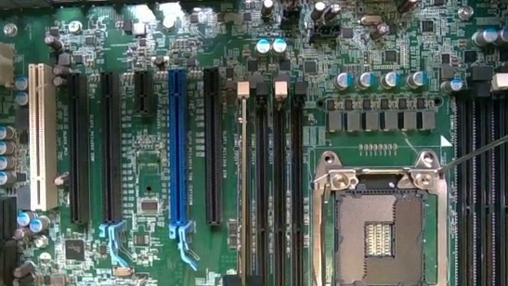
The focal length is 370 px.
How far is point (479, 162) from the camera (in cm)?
20.4
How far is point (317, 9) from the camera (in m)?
0.203
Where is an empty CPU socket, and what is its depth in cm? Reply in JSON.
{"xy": [380, 236], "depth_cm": 21.1}
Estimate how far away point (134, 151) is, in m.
0.223
